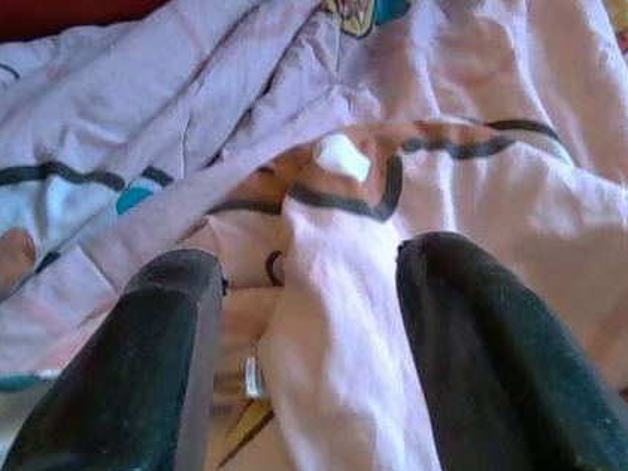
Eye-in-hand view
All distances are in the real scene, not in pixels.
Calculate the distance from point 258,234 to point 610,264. 19.1 centimeters
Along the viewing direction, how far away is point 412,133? 37.3 centimeters
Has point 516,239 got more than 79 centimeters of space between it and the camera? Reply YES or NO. NO
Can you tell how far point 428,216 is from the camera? 34.1 centimeters
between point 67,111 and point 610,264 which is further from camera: Point 67,111
